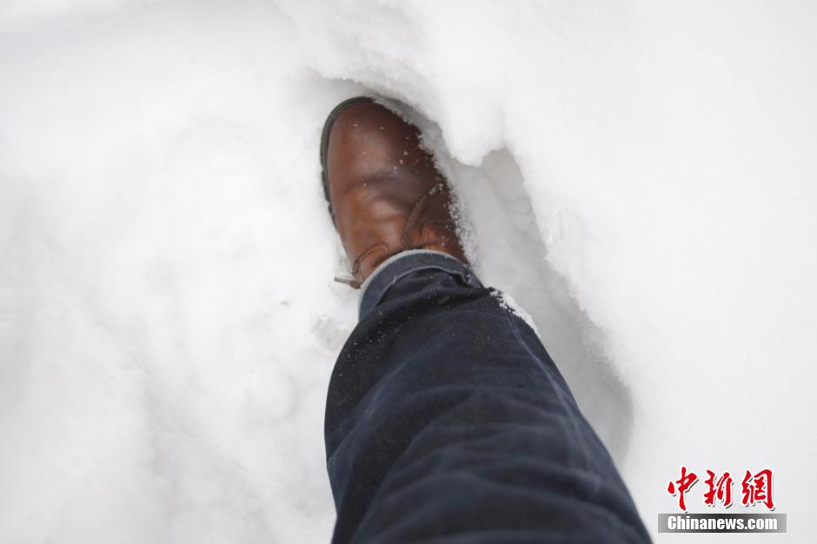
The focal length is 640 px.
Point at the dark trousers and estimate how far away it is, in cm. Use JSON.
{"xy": [461, 422], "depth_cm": 36.0}
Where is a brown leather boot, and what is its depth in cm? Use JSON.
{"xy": [383, 187], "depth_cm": 61.3}
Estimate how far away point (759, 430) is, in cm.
44.6
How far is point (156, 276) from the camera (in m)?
0.578
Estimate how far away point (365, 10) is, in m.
0.488
